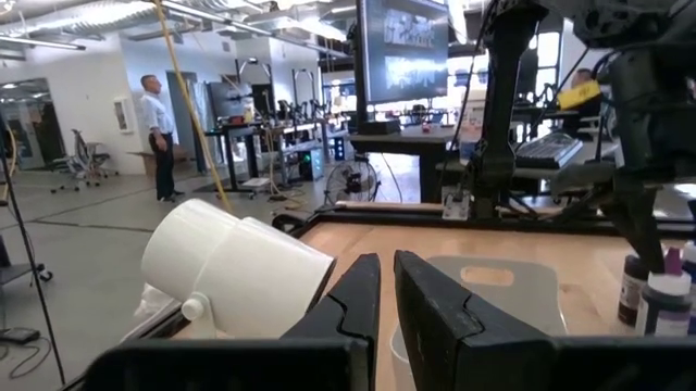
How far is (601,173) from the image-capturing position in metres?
0.30

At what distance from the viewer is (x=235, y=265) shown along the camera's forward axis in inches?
11.51

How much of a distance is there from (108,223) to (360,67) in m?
4.02

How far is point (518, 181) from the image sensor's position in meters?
0.95

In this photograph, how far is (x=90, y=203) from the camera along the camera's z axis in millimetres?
4947

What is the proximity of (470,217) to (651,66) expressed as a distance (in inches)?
17.79

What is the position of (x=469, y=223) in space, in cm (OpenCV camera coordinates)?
(24.4, 4.9, 72.3)

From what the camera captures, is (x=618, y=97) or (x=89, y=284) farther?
(x=89, y=284)

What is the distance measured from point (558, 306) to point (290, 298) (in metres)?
0.26

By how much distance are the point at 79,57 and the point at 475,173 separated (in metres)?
6.93

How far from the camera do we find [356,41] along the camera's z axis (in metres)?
1.23

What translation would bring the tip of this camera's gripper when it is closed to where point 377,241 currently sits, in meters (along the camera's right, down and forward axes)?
(0.044, 0.064, 0.586)

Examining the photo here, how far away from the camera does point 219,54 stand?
538.9cm

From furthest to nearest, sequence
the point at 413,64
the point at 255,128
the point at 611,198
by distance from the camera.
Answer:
the point at 255,128 > the point at 413,64 > the point at 611,198

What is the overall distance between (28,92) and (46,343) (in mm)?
5578

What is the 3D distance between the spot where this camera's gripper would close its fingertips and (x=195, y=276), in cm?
23.6

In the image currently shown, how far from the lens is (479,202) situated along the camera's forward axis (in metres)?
0.72

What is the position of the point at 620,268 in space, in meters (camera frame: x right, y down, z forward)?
(0.404, 0.104, 0.522)

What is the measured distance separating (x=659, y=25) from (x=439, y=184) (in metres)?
0.81

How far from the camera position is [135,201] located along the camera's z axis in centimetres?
491.3

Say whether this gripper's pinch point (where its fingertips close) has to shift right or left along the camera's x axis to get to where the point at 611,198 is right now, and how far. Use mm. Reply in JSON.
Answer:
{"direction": "right", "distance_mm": 221}

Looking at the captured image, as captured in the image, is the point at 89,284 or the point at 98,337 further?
the point at 89,284

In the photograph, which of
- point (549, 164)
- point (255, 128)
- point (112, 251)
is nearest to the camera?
point (549, 164)

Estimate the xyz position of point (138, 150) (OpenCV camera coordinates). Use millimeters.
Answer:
(-3564, -826, 5883)

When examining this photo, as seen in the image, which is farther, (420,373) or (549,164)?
(549,164)

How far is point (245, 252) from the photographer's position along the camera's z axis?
298 millimetres

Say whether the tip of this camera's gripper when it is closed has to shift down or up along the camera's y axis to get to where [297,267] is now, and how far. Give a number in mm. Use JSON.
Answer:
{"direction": "down", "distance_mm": 39}
